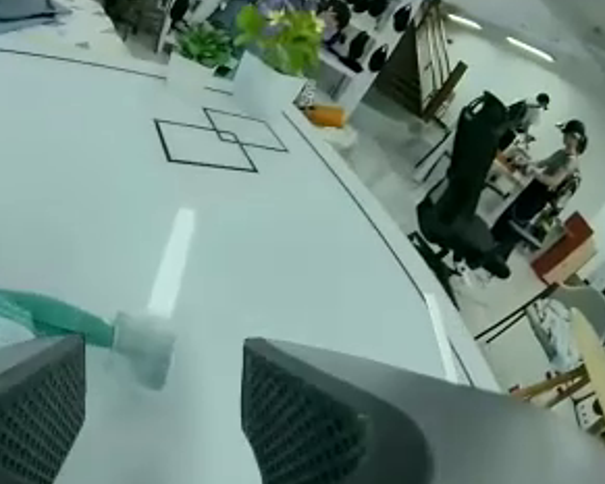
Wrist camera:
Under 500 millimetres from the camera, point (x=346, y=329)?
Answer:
yes
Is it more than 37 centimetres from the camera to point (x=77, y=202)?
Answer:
no
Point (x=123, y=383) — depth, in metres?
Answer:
0.122
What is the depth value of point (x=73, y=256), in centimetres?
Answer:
13.9
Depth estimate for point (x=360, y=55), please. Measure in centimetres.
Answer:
285.0
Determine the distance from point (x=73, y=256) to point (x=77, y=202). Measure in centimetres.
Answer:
4.2
